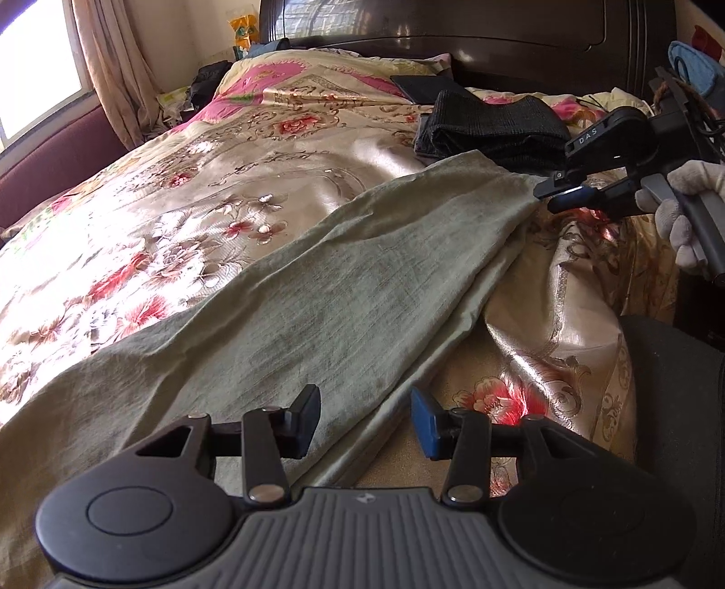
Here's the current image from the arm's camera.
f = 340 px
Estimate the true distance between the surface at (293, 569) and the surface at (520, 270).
About 10.2 in
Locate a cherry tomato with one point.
Not in view
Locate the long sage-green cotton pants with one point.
(316, 290)
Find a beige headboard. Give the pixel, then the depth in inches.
Not visible
